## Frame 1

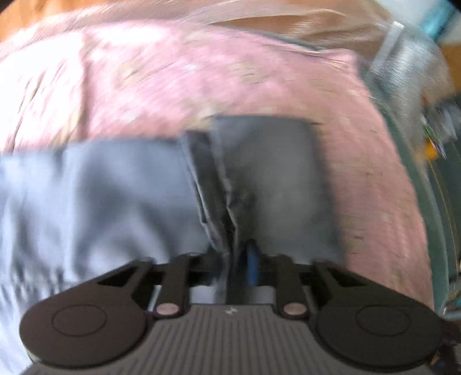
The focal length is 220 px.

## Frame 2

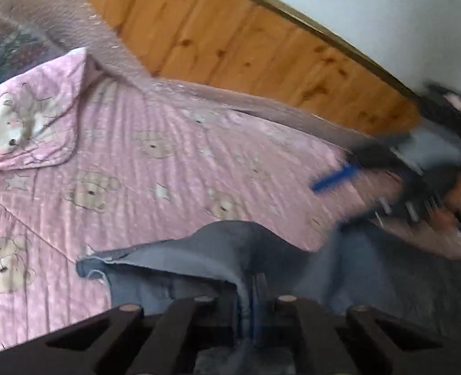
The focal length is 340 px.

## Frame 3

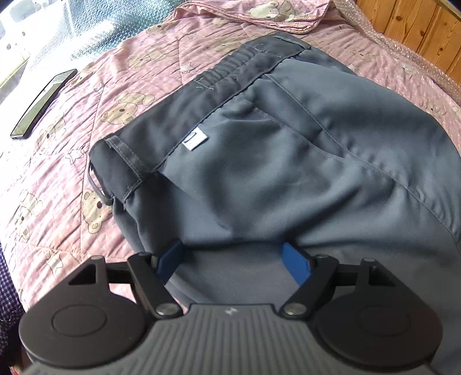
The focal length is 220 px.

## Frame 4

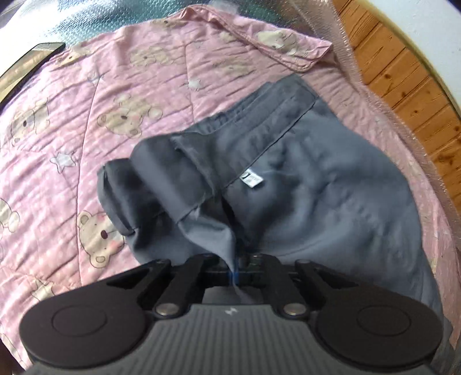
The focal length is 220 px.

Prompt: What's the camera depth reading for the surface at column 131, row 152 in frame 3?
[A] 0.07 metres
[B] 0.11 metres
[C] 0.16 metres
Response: C

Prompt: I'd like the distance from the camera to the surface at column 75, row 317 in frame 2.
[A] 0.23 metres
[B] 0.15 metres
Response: A

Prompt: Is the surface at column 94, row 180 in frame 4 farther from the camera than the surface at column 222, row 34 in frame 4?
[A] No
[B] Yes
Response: A

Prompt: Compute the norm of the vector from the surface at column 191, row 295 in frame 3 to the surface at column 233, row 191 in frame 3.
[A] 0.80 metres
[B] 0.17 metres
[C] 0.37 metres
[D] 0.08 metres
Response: D

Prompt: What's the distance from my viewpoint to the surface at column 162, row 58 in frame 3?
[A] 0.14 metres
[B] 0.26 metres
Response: B

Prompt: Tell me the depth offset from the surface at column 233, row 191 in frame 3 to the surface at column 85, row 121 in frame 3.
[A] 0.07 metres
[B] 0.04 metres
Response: A

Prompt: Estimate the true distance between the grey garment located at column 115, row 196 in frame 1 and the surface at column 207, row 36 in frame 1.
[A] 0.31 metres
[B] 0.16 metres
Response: A

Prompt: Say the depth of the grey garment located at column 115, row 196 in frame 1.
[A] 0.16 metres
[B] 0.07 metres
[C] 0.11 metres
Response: A

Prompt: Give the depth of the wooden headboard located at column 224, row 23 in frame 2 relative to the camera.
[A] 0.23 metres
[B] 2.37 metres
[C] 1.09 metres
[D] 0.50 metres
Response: D

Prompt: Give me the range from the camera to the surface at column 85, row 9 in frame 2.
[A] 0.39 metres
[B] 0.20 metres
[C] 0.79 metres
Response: A

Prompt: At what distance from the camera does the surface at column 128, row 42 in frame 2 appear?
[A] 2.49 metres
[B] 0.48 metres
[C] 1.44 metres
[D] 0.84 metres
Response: B

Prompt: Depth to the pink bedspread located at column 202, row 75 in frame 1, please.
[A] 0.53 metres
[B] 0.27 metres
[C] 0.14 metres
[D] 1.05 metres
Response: B

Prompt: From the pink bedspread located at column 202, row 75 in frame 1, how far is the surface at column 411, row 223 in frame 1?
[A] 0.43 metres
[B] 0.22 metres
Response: A

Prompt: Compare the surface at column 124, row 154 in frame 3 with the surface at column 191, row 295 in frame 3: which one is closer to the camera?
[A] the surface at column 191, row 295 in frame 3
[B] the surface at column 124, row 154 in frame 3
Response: A

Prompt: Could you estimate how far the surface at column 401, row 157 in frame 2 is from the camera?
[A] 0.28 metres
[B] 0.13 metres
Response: A

